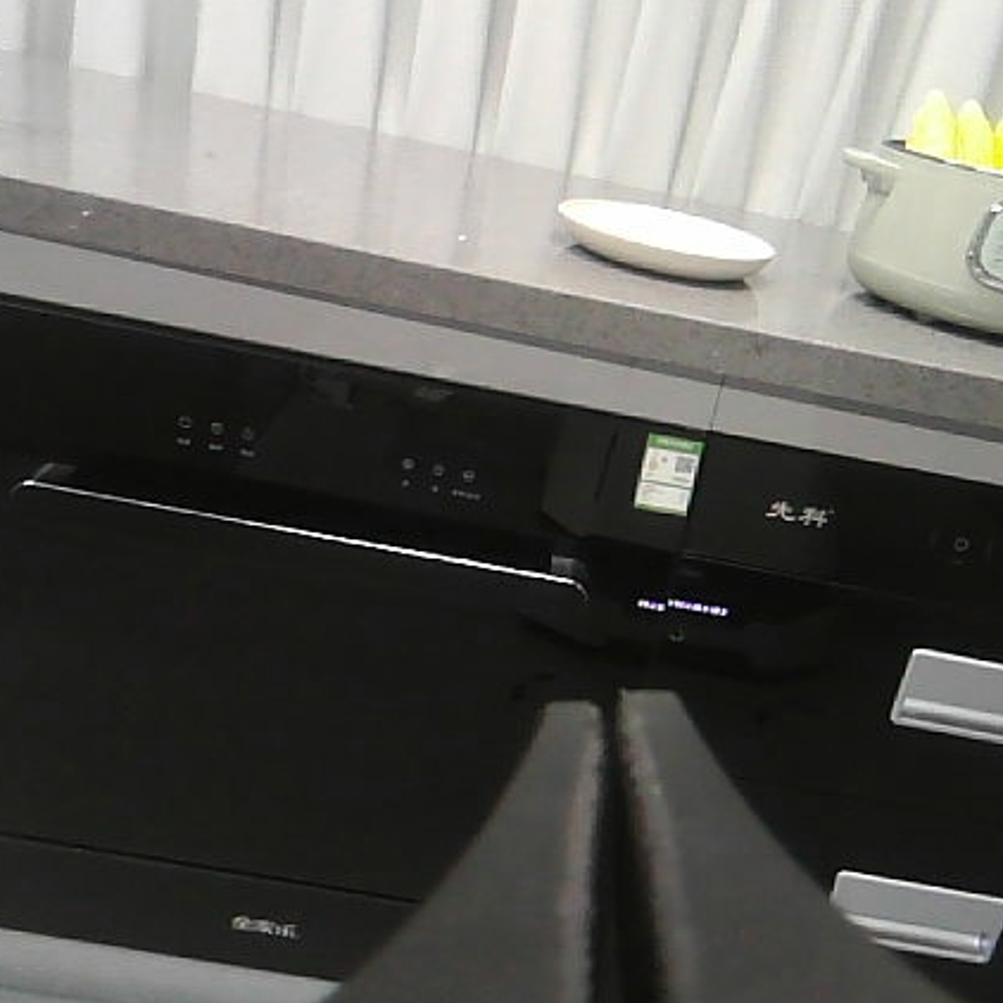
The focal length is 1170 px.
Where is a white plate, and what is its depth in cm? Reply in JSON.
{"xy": [659, 250], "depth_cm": 96.7}
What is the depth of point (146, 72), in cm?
145.5
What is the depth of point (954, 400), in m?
0.901
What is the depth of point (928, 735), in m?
1.030
